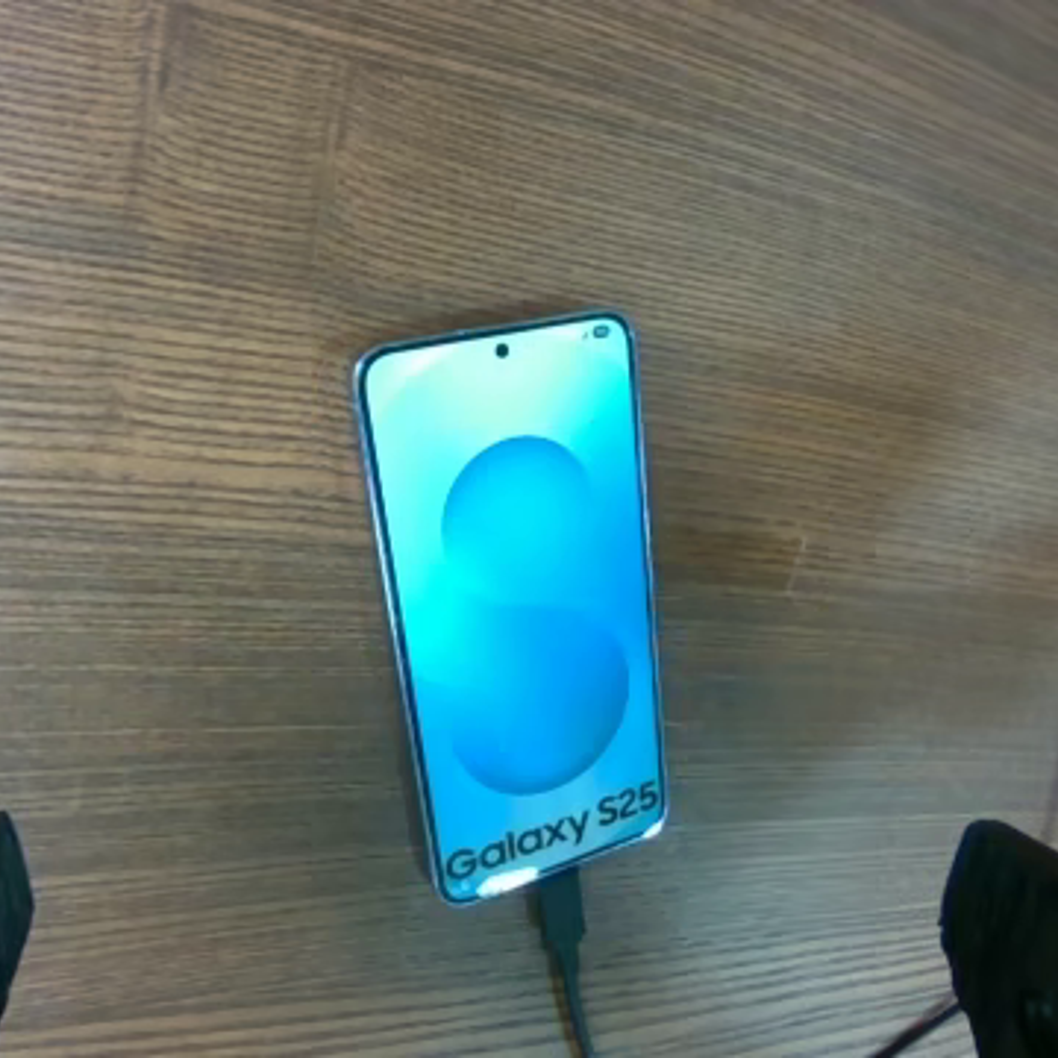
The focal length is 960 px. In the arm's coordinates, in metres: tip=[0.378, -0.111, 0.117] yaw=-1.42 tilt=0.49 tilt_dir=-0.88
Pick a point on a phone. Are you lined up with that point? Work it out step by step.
Phone: at (495, 409)
Going straight down, the gripper lands at: (248, 566)
Gap right in the picture ≈ 0.056 m
Gap up in the picture ≈ 0.035 m
Picture right, in the arm's axes = (cos(yaw), sin(yaw)) = (cos(-1.42), sin(-1.42)) = (0.150, -0.989)
Picture up, in the arm's axes = (-sin(yaw), cos(yaw)) = (0.989, 0.150)
Move = gap right × picture right + gap up × picture up = 0.056 × (0.150, -0.989) + 0.035 × (0.989, 0.150) = (0.043, -0.050) m
Goal = tip + move = (0.378, -0.111) + (0.043, -0.050) = (0.421, -0.161) m
Length of the move = √(0.043² + (-0.050)²) = 0.066 m
Lined up (within 0.02 m)? 0.066 ≥ 0.02, so no
